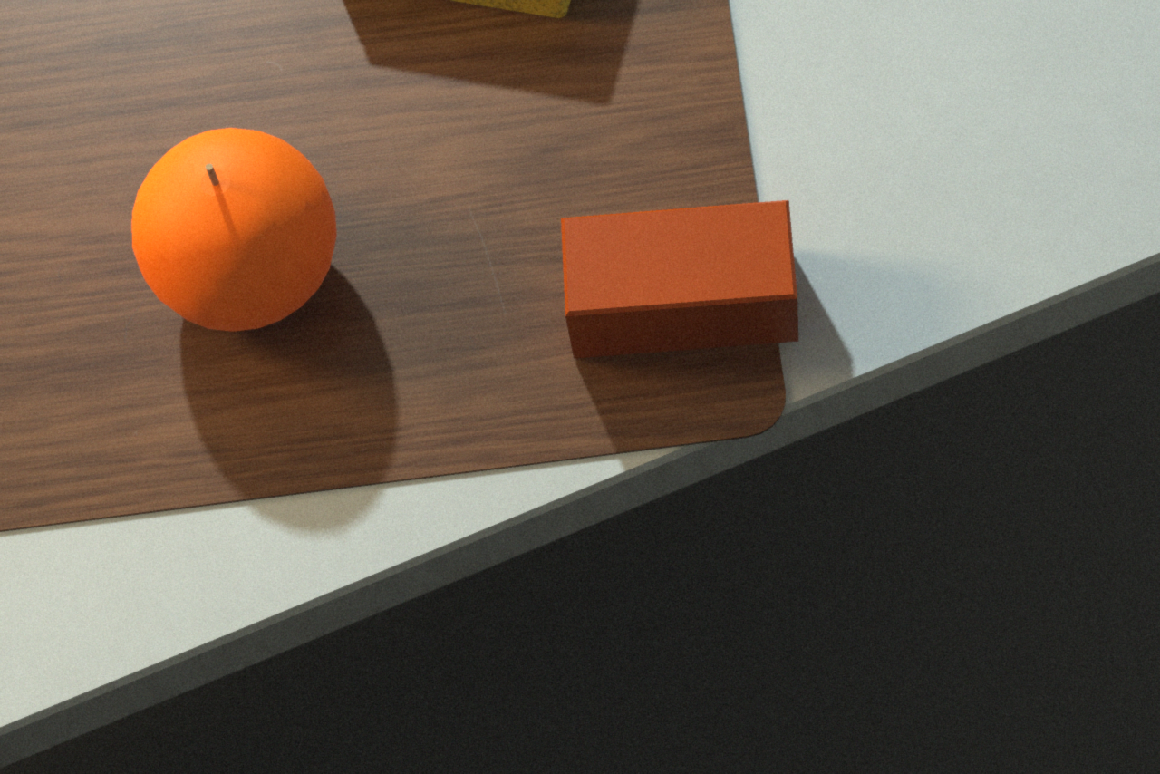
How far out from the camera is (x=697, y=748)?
1.699 metres

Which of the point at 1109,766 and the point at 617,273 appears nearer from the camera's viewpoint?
the point at 617,273

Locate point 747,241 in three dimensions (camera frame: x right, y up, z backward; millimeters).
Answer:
(55, 48, -908)

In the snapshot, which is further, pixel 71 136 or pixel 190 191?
pixel 71 136

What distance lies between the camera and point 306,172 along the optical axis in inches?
36.07

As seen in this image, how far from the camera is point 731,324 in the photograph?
91.3cm

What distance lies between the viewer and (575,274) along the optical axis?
0.908 m

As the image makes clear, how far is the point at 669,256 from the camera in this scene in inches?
35.76

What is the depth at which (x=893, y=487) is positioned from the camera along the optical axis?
1.764m

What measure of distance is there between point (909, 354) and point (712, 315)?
0.230 feet

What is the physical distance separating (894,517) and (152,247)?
0.925 meters

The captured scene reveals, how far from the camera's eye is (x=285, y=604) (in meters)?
0.903

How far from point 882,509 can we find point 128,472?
0.901 metres

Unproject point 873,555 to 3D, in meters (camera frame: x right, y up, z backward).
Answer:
(0.186, -0.107, -1.745)

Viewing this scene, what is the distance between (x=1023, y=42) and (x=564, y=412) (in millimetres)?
214

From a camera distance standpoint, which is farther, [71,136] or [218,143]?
[71,136]

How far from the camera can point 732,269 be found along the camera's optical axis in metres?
0.904

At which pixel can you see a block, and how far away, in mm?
(680, 279), 904 mm
